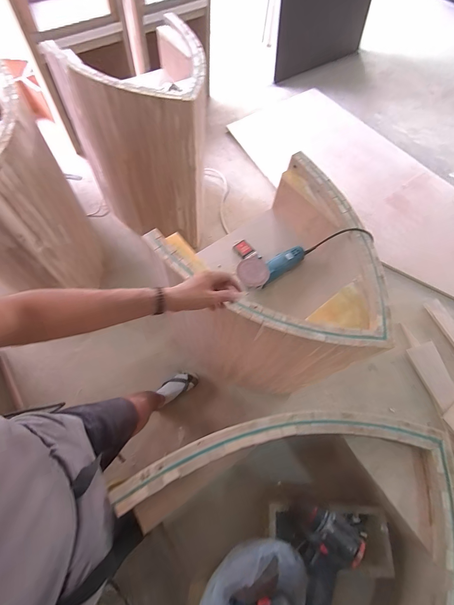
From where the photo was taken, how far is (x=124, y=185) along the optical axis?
163.8 cm

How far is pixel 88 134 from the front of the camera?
4.901 feet

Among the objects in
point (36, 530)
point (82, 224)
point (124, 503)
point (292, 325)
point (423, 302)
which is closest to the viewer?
point (36, 530)

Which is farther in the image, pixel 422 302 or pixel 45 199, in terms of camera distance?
pixel 422 302

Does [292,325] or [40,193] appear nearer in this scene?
[292,325]

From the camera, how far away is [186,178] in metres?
1.45

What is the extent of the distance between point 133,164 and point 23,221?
0.67 m

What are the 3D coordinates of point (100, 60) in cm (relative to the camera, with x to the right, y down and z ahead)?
(-90.9, -173.4, 203.1)

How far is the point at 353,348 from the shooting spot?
697 mm

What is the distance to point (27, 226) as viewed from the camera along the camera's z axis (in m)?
1.06

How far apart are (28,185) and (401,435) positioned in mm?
1387

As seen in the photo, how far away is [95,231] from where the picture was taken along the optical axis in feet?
6.41

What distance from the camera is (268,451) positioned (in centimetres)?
75.3

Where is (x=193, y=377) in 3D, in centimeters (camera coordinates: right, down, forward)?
(-17.1, 38.1, 144.1)

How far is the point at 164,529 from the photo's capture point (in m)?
1.16

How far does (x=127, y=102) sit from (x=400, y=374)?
1.96 metres

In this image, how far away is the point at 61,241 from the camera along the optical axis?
4.068 feet

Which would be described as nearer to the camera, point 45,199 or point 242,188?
point 45,199

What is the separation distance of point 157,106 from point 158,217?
26.86 inches

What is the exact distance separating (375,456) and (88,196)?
2376mm

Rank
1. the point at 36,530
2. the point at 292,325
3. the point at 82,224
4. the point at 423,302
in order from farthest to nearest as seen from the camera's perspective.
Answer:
1. the point at 423,302
2. the point at 82,224
3. the point at 292,325
4. the point at 36,530

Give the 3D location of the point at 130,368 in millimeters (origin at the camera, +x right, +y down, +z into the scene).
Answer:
(-532, 366, 1567)

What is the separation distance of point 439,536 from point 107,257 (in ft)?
6.64
